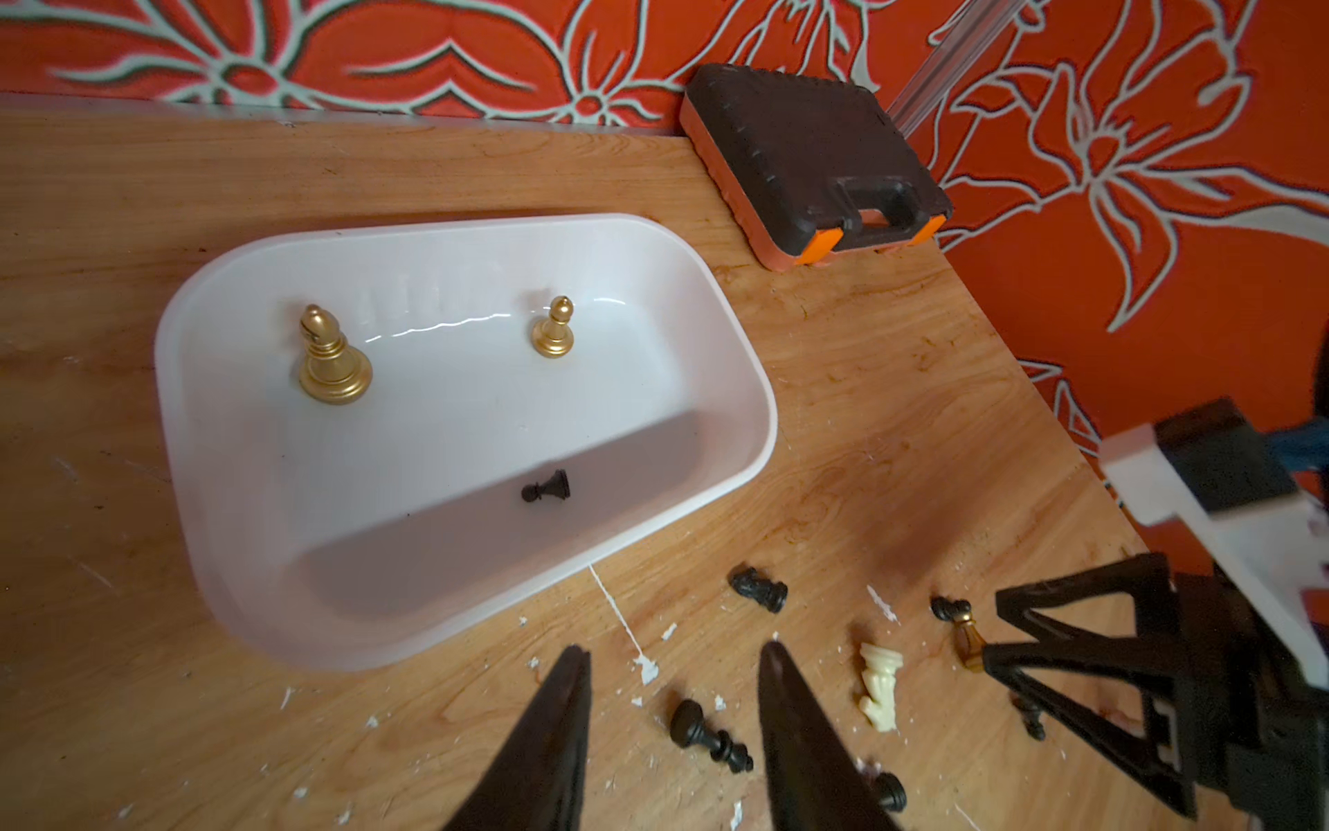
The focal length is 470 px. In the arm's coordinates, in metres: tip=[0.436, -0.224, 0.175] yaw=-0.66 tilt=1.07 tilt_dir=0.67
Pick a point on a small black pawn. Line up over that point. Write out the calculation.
Small black pawn: pixel (545, 487)
Going straight down, the gripper lands at: (540, 686)
Offset right in the picture ≈ -0.012 m
Offset up in the picture ≈ 0.086 m
Picture right, in the arm's axes = (cos(yaw), sin(yaw)) = (cos(-0.66), sin(-0.66)) = (0.790, -0.613)
Picture up, in the arm's axes = (-sin(yaw), cos(yaw)) = (0.613, 0.790)
Move = offset right × picture right + offset up × picture up = -0.012 × (0.790, -0.613) + 0.086 × (0.613, 0.790) = (0.043, 0.075) m
Target = tip + move = (0.436, -0.224) + (0.043, 0.075) = (0.479, -0.149) m
Length of the move = √(0.043² + 0.075²) = 0.086 m
Already lined up (within 0.02 m)? 0.086 ≥ 0.02, so no
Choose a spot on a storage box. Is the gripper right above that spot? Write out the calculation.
Storage box: pixel (747, 373)
Going straight down, the gripper lands at: (540, 686)
Offset right in the picture ≈ 0.086 m
Offset up in the picture ≈ 0.148 m
Picture right, in the arm's axes = (cos(yaw), sin(yaw)) = (cos(-0.66), sin(-0.66)) = (0.790, -0.613)
Picture up, in the arm's axes = (-sin(yaw), cos(yaw)) = (0.613, 0.790)
Move = offset right × picture right + offset up × picture up = 0.086 × (0.790, -0.613) + 0.148 × (0.613, 0.790) = (0.159, 0.064) m
Target = tip + move = (0.436, -0.224) + (0.159, 0.064) = (0.595, -0.160) m
Length of the move = √(0.159² + 0.064²) = 0.171 m
Lined up (within 0.02 m)? 0.171 ≥ 0.02, so no
